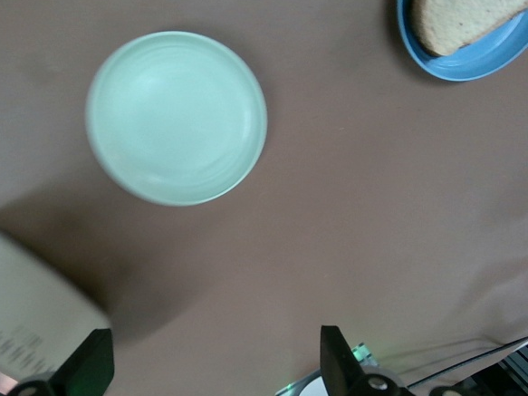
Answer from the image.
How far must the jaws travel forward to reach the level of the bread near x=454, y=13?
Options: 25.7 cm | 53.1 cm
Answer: 25.7 cm
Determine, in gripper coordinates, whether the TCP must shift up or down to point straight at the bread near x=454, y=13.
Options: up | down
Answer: up
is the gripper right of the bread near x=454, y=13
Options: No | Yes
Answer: No
